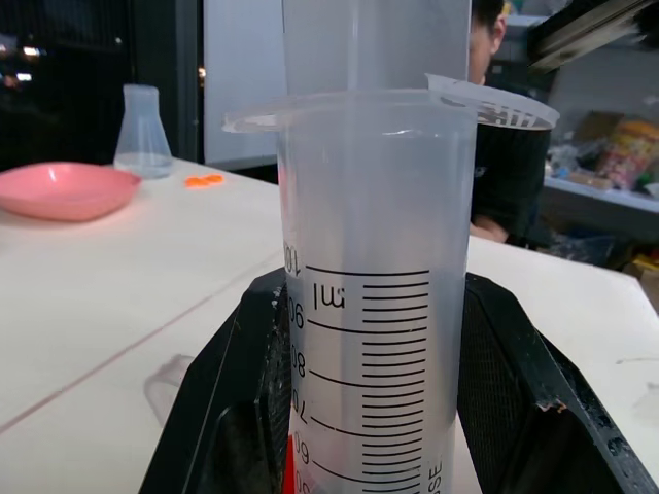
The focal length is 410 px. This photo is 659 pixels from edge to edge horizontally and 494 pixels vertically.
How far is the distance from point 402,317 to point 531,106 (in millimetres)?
44

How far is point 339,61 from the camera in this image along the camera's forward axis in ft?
0.231

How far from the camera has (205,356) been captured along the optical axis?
2.64 inches

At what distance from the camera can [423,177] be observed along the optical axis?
0.225ft

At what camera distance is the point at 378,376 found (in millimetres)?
74

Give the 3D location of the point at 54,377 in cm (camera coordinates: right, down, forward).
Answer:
(-18.1, 8.5, 26.5)

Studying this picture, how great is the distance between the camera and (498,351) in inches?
2.62

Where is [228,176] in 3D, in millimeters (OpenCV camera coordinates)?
(-184, -136, 750)

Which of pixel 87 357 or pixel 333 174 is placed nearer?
pixel 333 174

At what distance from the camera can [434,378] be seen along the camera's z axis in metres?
0.076

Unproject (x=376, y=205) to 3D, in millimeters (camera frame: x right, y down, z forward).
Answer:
(8, -8, 69)

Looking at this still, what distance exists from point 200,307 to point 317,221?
30.6 cm

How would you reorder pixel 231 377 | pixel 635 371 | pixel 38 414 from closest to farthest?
pixel 231 377 < pixel 38 414 < pixel 635 371

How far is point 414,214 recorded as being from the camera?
69 millimetres

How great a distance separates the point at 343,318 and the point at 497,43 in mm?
882

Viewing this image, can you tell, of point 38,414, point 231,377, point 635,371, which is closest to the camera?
point 231,377

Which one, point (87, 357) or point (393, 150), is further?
point (87, 357)

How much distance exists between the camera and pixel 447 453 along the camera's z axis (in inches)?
3.35

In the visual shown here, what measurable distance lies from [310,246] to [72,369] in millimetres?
272

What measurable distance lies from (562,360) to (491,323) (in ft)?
0.040

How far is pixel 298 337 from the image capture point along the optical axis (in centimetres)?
8.1
